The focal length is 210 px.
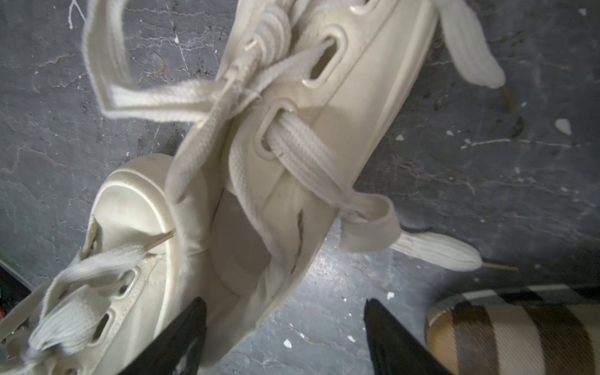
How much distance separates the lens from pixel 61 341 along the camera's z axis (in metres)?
0.128

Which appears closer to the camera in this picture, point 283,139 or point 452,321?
point 283,139

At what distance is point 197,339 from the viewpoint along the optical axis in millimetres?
83

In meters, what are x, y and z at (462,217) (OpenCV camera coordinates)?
(0.108, 0.017, 0.131)

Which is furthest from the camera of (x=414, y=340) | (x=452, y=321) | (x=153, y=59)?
(x=153, y=59)

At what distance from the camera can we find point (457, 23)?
0.115 metres

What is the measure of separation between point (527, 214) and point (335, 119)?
0.130 meters

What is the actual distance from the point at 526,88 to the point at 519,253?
88 millimetres

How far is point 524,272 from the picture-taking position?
12.7 cm

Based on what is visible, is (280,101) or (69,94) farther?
(69,94)

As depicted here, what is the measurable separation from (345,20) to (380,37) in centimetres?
1.5

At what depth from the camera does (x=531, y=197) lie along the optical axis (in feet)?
0.392

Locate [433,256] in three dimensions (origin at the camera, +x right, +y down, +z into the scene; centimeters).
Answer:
(9.6, 4.2, 13.8)

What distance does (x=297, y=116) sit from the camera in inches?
3.34

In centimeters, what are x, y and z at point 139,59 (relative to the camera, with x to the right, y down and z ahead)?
(-12.5, -10.0, 17.6)

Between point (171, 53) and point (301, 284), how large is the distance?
0.201 metres

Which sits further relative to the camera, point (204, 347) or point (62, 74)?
point (62, 74)

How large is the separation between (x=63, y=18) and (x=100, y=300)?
236 mm

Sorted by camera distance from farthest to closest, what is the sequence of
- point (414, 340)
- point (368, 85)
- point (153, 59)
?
point (153, 59) → point (368, 85) → point (414, 340)

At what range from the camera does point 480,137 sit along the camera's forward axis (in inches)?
4.77

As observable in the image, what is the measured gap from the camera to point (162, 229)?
0.140m

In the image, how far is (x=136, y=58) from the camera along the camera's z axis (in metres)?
0.177

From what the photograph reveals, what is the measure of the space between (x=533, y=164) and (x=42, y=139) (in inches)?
16.57
